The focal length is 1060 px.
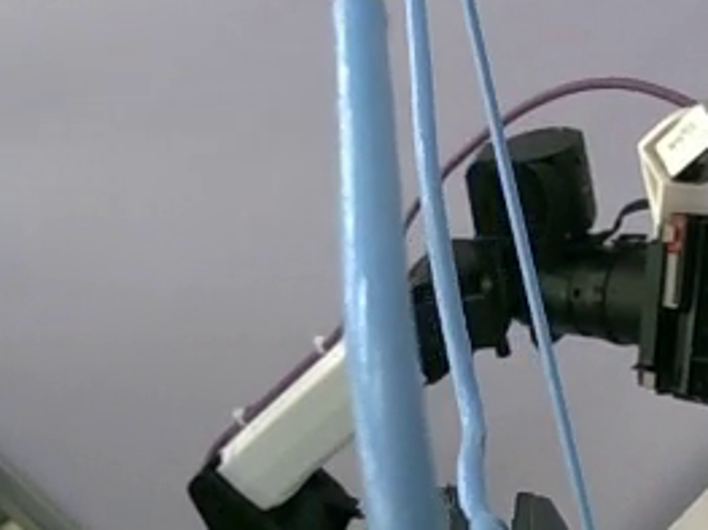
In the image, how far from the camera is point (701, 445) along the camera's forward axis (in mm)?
1121

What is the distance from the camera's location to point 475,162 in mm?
608

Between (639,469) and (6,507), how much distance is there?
0.632 metres

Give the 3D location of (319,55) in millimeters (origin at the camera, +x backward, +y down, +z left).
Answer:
(-1032, -195, 29)

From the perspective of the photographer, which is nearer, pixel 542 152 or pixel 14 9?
pixel 542 152

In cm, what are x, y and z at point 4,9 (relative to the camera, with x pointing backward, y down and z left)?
(-97.7, -21.5, 29.4)

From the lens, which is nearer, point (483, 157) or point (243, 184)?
point (483, 157)

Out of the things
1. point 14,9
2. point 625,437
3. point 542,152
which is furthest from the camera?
point 625,437

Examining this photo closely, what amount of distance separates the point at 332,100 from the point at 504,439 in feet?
1.246

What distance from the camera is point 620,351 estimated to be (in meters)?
1.102

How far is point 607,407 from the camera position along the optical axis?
110.0cm

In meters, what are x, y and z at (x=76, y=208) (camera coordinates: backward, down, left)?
(-0.987, -0.047, 0.241)

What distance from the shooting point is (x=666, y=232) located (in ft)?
1.801

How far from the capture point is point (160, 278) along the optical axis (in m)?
1.000

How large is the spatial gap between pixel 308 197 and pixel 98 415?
279 millimetres

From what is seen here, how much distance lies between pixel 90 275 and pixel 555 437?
48.6 cm

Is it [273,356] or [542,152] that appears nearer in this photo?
[542,152]

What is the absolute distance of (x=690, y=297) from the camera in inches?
21.51

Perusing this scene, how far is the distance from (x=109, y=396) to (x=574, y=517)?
491 mm

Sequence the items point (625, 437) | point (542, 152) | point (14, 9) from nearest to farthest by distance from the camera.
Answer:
point (542, 152)
point (14, 9)
point (625, 437)

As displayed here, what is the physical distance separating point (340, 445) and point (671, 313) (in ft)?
0.867

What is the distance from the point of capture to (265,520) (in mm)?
738

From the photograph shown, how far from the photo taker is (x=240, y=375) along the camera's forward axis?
3.337 ft
